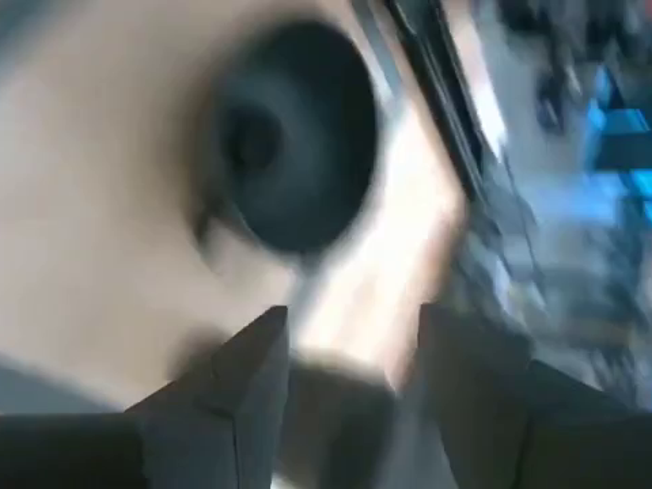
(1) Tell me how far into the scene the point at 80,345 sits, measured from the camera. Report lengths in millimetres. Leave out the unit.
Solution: 239
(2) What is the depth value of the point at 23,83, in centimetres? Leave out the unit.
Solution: 20.4
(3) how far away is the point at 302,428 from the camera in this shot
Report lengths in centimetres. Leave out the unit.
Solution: 21.3
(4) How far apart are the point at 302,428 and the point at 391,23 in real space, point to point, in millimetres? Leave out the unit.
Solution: 393
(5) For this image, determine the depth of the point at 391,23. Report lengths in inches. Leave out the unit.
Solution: 17.4
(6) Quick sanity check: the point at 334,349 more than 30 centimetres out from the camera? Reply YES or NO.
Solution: YES
